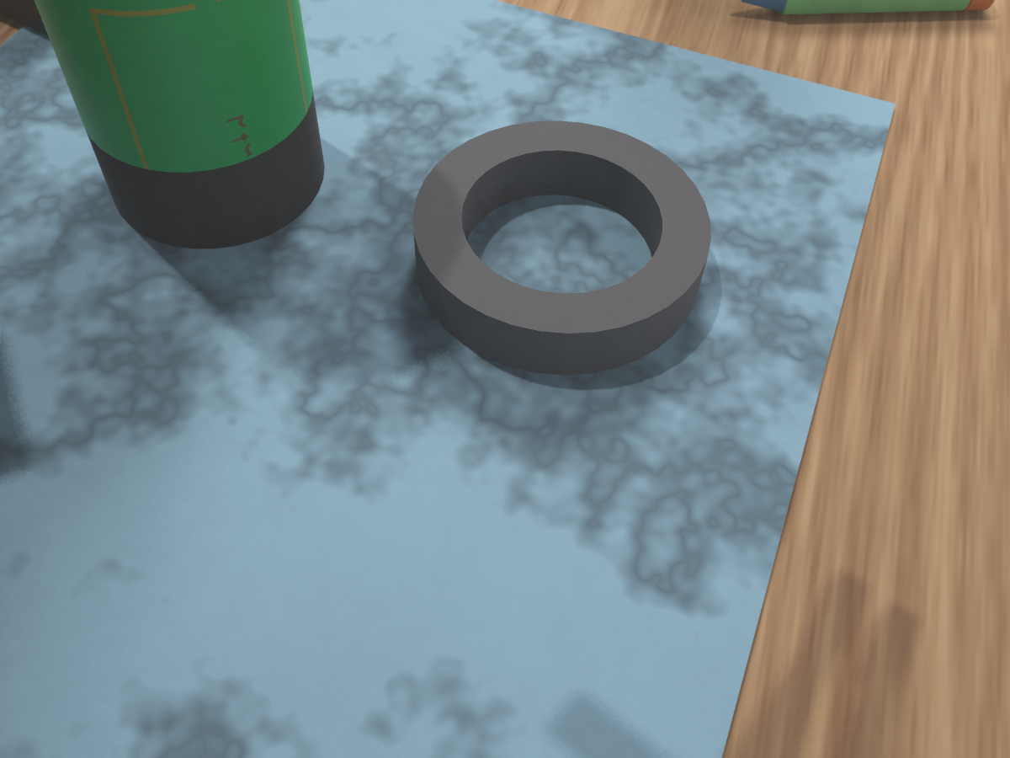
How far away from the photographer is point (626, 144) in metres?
0.402

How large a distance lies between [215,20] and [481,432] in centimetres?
16.1

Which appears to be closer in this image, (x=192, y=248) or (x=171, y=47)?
(x=171, y=47)

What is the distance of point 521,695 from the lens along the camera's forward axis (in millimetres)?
292

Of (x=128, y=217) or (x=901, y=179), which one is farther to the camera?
(x=901, y=179)

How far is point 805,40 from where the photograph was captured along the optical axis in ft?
1.612

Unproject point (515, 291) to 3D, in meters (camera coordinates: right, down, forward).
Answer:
(0.004, -0.031, 0.353)

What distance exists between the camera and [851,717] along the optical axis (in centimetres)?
29.3

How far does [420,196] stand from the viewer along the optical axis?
14.99 inches

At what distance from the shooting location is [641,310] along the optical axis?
35.0cm

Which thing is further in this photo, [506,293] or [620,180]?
[620,180]

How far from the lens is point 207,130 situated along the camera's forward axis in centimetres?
35.0

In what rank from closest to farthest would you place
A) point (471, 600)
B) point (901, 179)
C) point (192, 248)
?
point (471, 600)
point (192, 248)
point (901, 179)

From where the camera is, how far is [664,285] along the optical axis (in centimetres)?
35.7

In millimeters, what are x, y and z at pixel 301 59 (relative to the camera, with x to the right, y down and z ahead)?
(-75, -118, 369)

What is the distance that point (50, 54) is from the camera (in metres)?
0.465

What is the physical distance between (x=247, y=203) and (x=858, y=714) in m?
0.277

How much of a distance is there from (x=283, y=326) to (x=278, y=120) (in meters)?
0.075

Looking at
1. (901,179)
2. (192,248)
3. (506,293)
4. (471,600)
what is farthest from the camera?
(901,179)

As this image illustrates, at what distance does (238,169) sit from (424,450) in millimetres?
127

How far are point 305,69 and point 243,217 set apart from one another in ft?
0.200

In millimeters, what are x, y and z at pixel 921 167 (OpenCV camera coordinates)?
(183, -93, 438)

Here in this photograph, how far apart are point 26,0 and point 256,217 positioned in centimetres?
18.1
